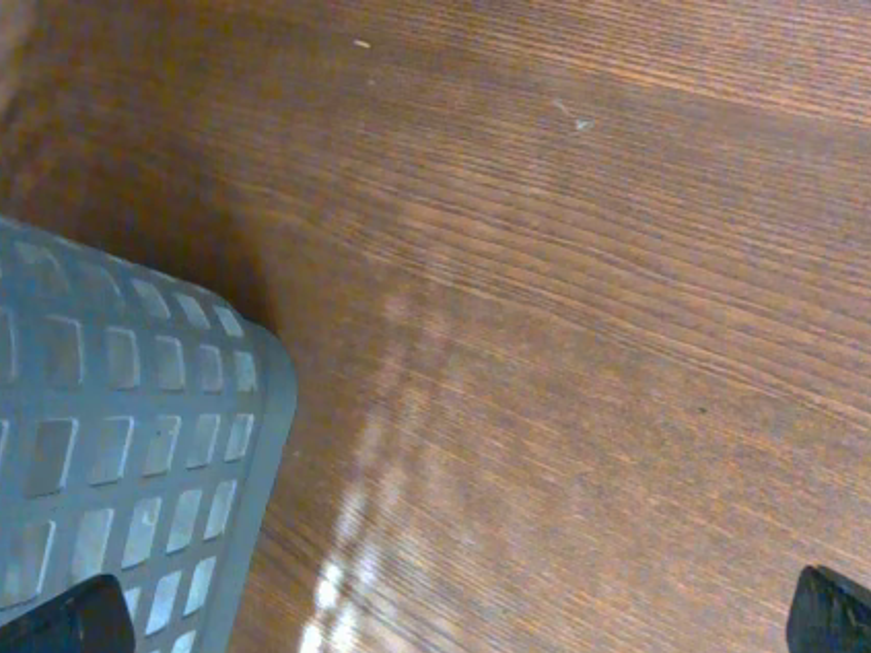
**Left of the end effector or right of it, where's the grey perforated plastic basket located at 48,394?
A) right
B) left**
B) left

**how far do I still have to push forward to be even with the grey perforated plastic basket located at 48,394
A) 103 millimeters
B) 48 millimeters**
A) 103 millimeters

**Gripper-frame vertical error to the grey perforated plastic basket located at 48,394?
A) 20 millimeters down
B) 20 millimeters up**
A) 20 millimeters down

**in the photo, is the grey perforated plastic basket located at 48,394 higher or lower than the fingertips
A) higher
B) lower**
A) higher

